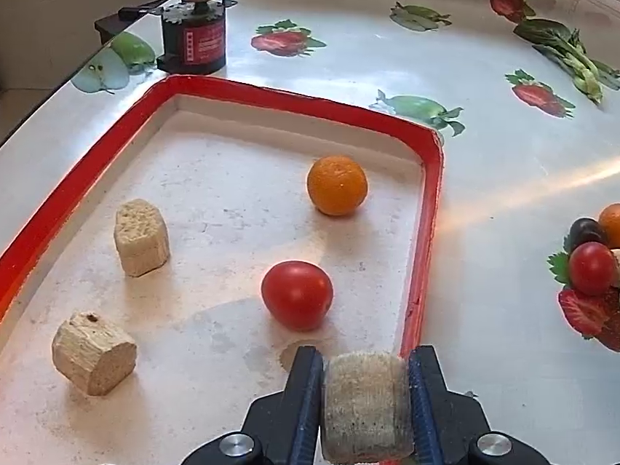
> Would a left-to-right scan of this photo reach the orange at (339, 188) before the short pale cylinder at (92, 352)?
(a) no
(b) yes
(a) no
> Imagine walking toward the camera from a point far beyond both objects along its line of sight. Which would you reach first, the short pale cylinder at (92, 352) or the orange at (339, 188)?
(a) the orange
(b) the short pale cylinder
(a) the orange
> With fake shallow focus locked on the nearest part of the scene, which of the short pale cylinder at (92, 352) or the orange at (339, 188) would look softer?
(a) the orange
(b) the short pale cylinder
(a) the orange
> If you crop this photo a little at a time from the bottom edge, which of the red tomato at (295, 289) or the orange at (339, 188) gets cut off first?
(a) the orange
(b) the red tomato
(b) the red tomato
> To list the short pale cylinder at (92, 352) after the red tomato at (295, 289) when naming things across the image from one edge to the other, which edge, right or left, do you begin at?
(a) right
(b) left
(a) right
